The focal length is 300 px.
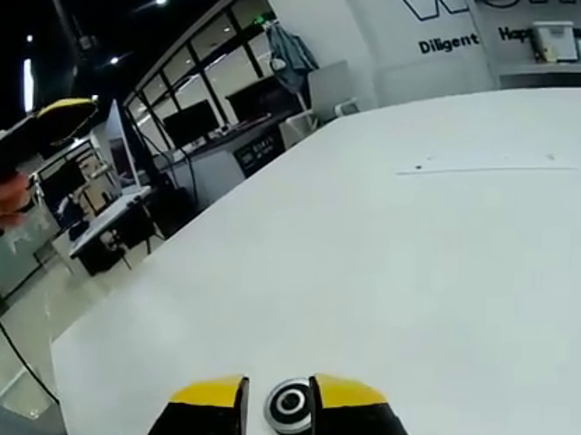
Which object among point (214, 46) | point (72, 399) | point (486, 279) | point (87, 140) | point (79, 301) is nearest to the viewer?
point (486, 279)

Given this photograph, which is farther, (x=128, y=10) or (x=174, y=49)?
(x=174, y=49)

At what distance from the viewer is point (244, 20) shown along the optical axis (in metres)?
3.158

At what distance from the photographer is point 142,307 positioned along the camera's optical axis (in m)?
0.395

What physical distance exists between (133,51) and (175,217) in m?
3.010

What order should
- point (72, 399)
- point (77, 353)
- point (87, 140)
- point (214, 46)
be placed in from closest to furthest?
1. point (72, 399)
2. point (77, 353)
3. point (214, 46)
4. point (87, 140)

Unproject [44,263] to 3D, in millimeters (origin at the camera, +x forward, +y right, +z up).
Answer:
(3898, -4361, -743)

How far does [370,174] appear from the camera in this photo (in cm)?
49.6

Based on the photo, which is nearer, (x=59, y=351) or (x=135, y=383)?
(x=135, y=383)

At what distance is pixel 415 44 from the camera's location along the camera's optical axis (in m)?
1.987

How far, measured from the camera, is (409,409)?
0.474 ft

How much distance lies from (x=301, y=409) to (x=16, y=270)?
19.404 ft

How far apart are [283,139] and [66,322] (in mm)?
2734

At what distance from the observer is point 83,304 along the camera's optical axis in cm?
244.1

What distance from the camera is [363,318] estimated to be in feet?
0.756

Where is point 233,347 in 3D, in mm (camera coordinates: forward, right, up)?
(256, -53, -122)

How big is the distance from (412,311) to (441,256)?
71 mm

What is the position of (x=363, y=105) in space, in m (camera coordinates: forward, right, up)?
(2.253, 0.597, 0.913)

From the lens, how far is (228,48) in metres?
3.492

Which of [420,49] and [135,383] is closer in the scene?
[135,383]

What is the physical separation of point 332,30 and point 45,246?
5412 mm

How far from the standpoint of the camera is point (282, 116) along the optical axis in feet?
7.832

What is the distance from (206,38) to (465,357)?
14.736 ft
